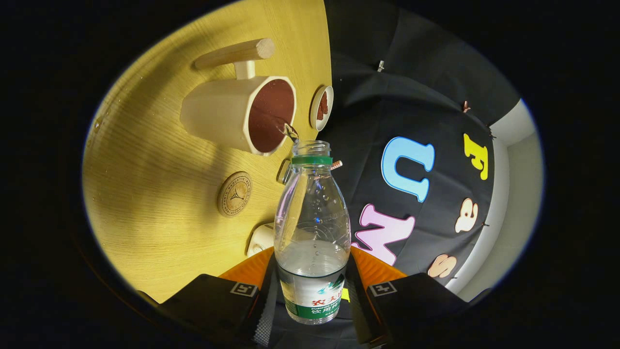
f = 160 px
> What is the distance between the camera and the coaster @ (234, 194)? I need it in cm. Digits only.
24.8
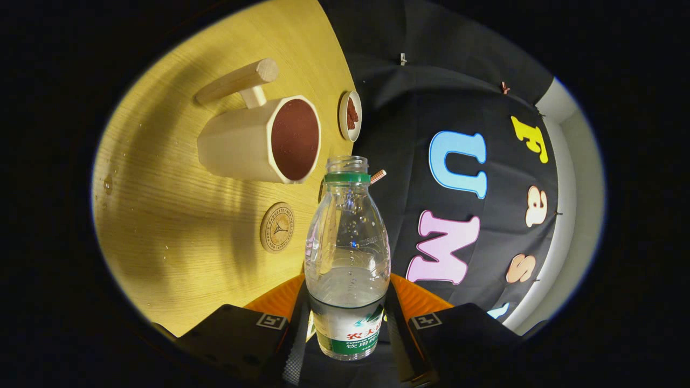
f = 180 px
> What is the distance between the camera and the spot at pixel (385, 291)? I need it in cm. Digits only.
10.5
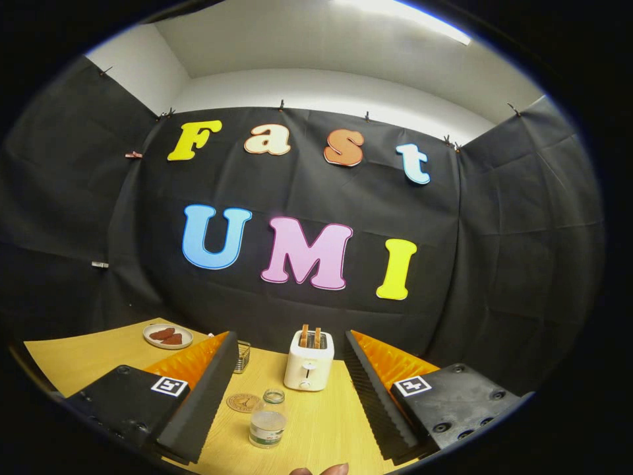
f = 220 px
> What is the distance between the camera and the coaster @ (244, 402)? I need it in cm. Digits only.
33.3
